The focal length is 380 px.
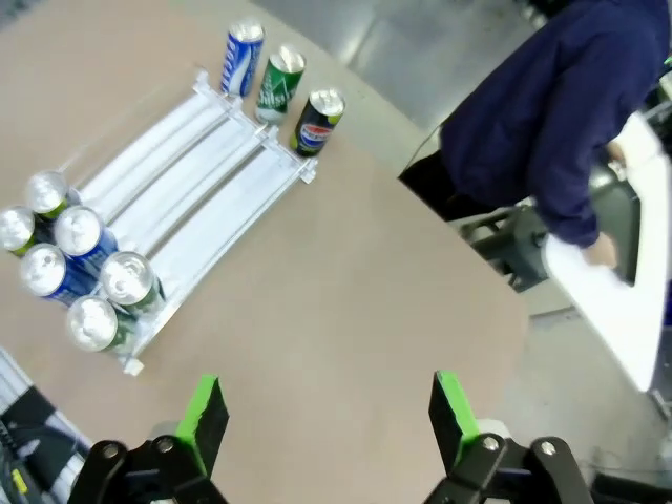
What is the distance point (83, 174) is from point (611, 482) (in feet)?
8.718

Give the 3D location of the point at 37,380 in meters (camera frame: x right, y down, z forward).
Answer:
(-0.387, 0.154, 0.368)

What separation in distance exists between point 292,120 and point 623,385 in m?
2.616

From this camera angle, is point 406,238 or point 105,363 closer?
point 105,363

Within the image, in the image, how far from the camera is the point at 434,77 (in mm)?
2015

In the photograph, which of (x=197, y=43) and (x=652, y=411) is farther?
(x=652, y=411)

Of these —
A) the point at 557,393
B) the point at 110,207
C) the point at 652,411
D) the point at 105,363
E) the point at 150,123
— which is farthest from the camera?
the point at 652,411

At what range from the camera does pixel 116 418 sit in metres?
0.396

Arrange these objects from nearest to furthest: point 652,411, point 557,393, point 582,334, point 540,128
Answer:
point 540,128 → point 557,393 → point 582,334 → point 652,411

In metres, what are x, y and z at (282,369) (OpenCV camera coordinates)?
(-0.070, 0.141, 0.483)

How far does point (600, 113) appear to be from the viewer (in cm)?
50.3

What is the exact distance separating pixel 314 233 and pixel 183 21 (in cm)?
47.4

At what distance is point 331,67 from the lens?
1.779 meters

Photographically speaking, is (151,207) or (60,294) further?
(151,207)

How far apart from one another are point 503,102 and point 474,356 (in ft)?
1.773

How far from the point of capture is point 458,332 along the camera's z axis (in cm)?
58.5

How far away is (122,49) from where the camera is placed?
20.33 inches

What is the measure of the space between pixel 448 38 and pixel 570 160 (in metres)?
2.123

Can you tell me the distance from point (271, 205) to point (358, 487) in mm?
420

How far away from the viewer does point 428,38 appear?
83.44 inches

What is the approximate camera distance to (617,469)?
1.774 meters

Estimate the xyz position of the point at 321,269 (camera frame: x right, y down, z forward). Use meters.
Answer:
(-0.021, 0.011, 0.534)

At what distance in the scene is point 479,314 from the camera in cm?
60.8
